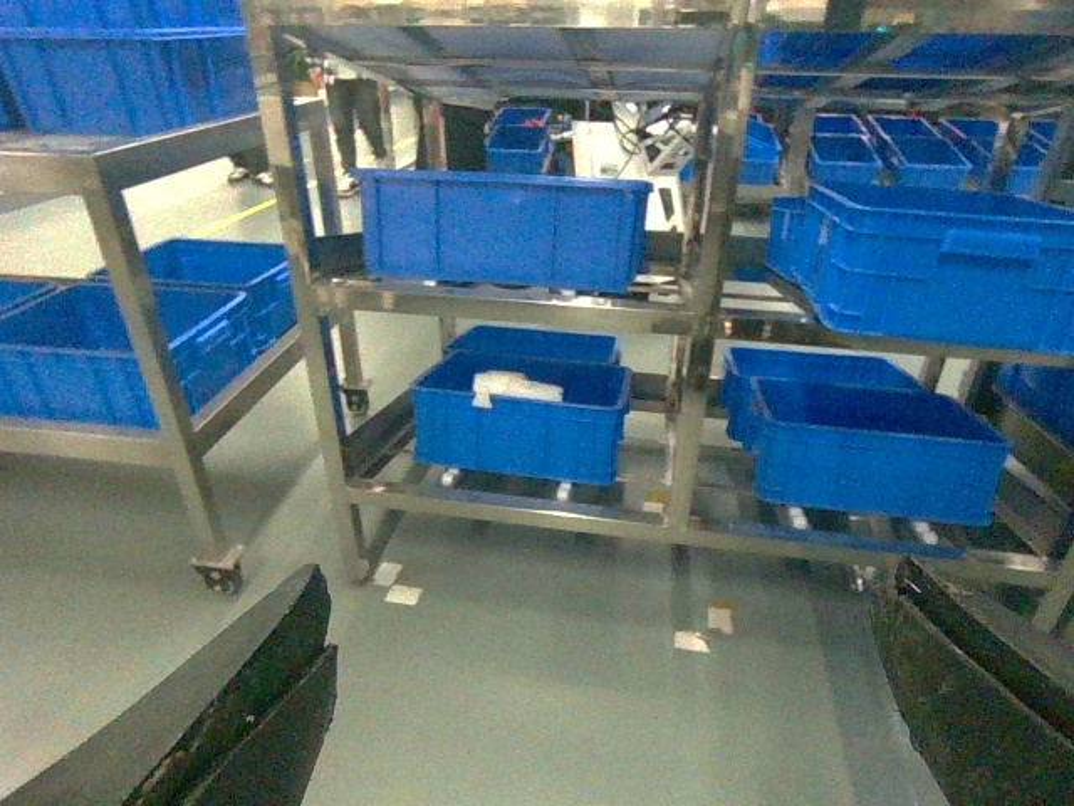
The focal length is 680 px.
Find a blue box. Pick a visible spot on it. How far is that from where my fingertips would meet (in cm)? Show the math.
Where the fingertips would meet: pixel (609, 574), depth: about 10.0 cm
Blue box: pixel (438, 225), depth: about 110.9 cm
Ahead = object depth - fingertip depth = 110.9 - 10.0 = 100.9 cm
Right of the fingertips: about -19.2 cm
Down from the fingertips: about -34.2 cm
Distance = sqrt(ahead^2 + right^2 + down^2) = sqrt(100.9^2 + (-19.2)^2 + (-34.2)^2) = 108.3 cm
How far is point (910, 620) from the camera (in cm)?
9.4
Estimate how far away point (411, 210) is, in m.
1.107
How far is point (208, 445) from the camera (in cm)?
131.8
